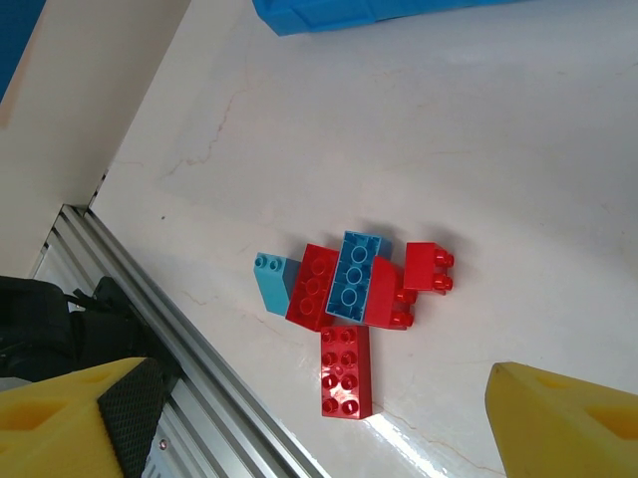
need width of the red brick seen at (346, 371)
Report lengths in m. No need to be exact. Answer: About 0.04 m, judging by the image.
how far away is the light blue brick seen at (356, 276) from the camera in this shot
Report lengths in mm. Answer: Approximately 294 mm.
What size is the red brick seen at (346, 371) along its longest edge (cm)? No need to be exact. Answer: Around 6 cm, longest side.
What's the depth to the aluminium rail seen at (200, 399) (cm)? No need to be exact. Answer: Around 38 cm.
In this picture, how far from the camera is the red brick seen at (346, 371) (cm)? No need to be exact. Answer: It's 28 cm away.
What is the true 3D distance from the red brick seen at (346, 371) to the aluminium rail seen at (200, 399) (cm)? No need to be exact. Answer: Estimated: 18 cm.
